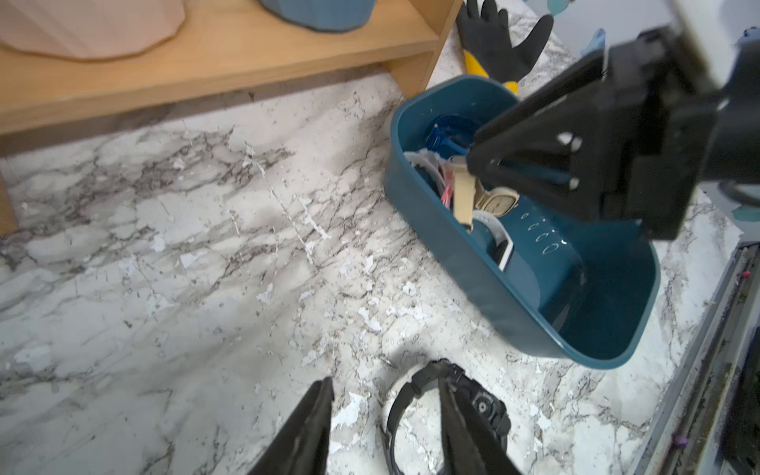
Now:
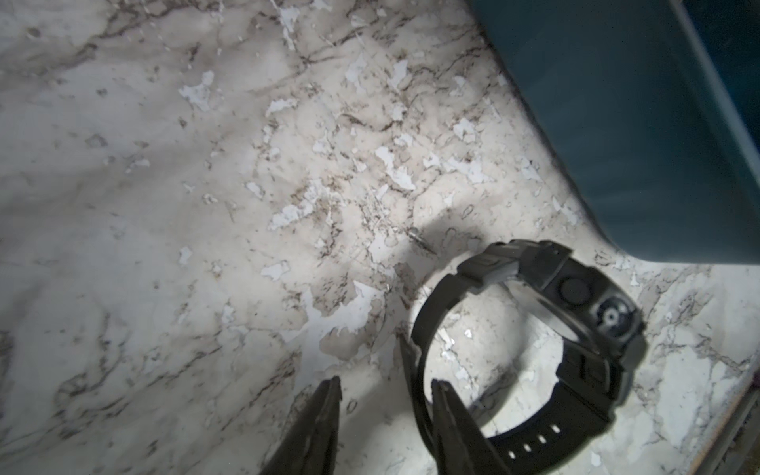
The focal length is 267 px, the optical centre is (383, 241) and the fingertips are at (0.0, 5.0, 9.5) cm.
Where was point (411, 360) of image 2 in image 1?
[386, 442]
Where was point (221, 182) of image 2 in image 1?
[276, 343]
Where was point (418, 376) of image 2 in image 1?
[391, 453]
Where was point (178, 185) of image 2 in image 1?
[255, 348]
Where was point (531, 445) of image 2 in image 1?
out of view
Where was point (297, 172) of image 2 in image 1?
[315, 330]
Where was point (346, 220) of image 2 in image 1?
[343, 354]
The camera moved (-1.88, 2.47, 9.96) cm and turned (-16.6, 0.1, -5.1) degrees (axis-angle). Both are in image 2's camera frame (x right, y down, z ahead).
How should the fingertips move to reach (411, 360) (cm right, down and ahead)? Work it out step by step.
Match in image 1: (386, 442)
Lens distortion: small
Without the rotation = (386, 442) rotated by (16.6, -0.1, 5.1) degrees = (373, 340)
Shift in x = 373 - 411 = -38 px
Pixels from centre = 373 - 383 = -10 px
Depth = (focal length * move right - pixels from centre * move ahead) / shift = (267 * (-1.88) - (-10) * 9.96) / (-38) = (-501.96 - (-99.6)) / (-38) = -402.36 / (-38) = 10.6 cm
Right of the camera: about 1.1 cm
Down from the camera: about 4.4 cm
Offset = (right, down, depth) - fingertips = (1.1, 4.4, 10.6) - (0.0, 5.0, 9.5) = (1.1, -0.6, 1.1) cm
Is that point where the fingertips would close? maybe
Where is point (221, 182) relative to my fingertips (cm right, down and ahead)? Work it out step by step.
Match in image 1: (276, 343)
Lens distortion: small, but non-square pixels can throw off triangulation
Depth by eye: about 10.0 cm
Right of the camera = (x - centre x) * depth / focal length = (221 - 383) * 10.0 / 267 = -6.1 cm
Down from the camera = (y - centre y) * depth / focal length = (182 - 241) * 10.0 / 267 = -2.2 cm
Offset = (right, down, depth) - fingertips = (-6.1, -2.2, 10.0) - (0.0, 5.0, 9.5) = (-6.1, -7.2, 0.5) cm
Is that point where the fingertips would close? no
